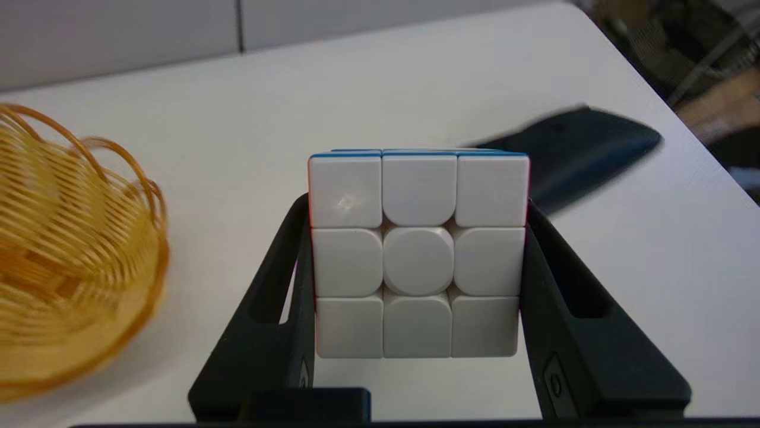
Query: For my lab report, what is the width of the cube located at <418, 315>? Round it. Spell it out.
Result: Two centimetres
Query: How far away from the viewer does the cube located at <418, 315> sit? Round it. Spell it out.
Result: Eleven centimetres
